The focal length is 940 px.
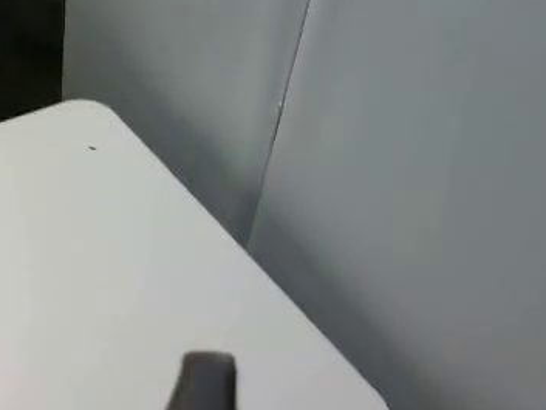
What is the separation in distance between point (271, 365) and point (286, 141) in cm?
21.4

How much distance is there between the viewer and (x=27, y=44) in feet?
7.94

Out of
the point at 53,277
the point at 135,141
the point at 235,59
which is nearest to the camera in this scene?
the point at 53,277

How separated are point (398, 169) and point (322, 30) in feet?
0.45

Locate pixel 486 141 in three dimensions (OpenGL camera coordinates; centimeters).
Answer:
(15.6, 4.7, -71.0)

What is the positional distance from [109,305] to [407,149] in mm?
301

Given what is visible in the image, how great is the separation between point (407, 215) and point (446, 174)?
0.219 ft

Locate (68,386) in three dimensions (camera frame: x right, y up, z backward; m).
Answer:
(-0.170, -0.151, -0.781)

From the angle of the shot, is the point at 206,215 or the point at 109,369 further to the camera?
the point at 206,215

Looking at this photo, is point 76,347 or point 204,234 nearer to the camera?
point 76,347

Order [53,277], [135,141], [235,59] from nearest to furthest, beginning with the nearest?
1. [53,277]
2. [235,59]
3. [135,141]

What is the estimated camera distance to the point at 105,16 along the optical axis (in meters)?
1.09

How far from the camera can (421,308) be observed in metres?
0.84

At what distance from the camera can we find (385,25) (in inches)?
29.41

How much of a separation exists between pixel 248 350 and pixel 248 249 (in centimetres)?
19.4

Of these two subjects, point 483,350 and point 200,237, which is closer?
point 483,350

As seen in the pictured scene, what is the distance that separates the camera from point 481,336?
2.590 feet

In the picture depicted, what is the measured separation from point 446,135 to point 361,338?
0.26 m

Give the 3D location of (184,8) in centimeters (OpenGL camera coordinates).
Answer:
(-9.0, 20.3, -96.1)

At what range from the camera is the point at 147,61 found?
3.476 feet

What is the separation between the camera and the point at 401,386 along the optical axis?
89.6 cm

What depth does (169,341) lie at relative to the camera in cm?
83.9

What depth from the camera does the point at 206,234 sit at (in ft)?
3.10
